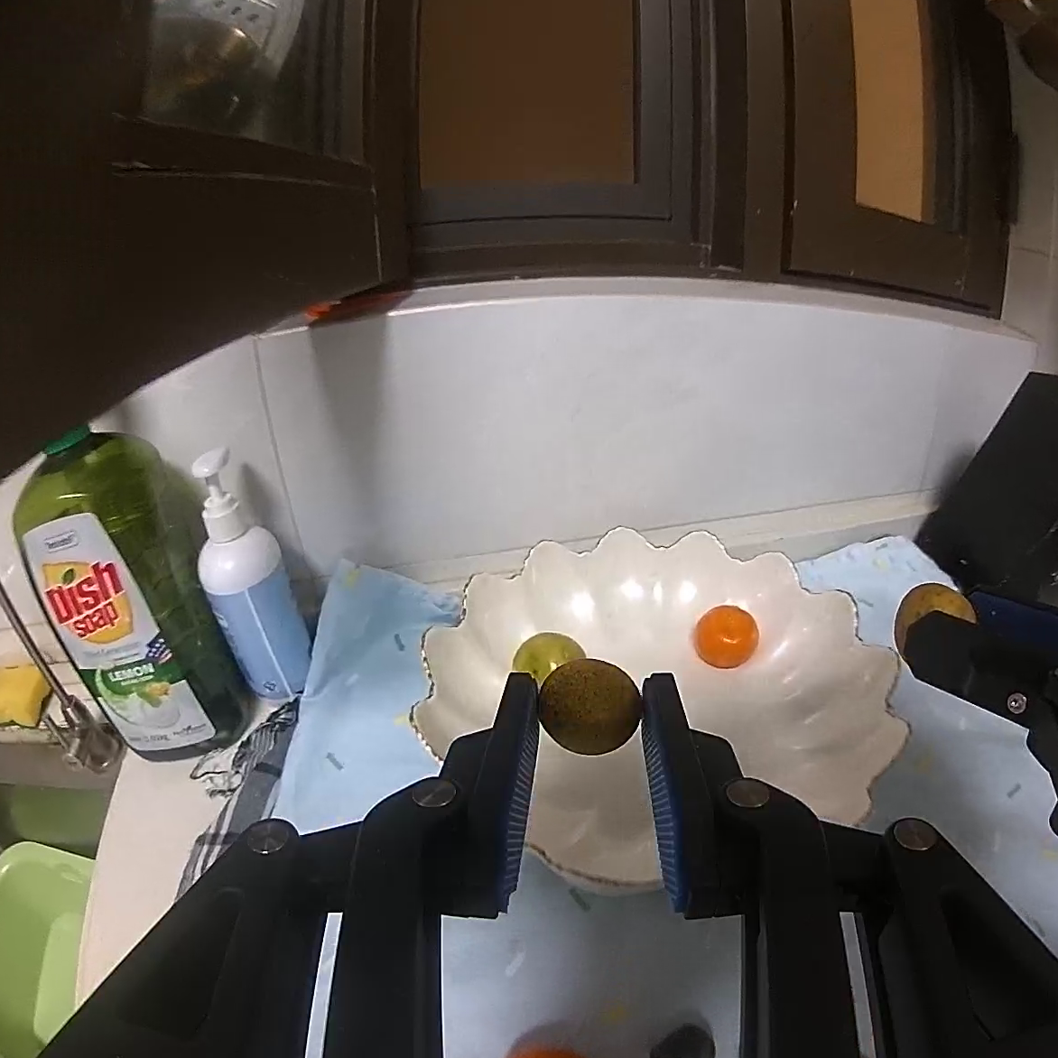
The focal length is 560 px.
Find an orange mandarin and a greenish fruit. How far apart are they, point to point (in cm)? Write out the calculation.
Orange mandarin: pixel (725, 634), depth: about 36.7 cm
Greenish fruit: pixel (537, 651), depth: about 33.5 cm
Difference in the image plane: about 12.4 cm
Depth difference = 36.7 - 33.5 = 3.2 cm
Straight-line distance = sqrt(difference in the image plane^2 + depth difference^2) = sqrt(12.4^2 + 3.2^2) = 12.8 cm
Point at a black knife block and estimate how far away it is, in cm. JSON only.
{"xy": [1038, 485], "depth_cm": 34.8}
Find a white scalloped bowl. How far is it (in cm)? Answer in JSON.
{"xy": [786, 747], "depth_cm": 31.5}
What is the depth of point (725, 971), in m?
0.203
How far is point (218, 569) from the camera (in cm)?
28.5
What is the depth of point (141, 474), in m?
0.237
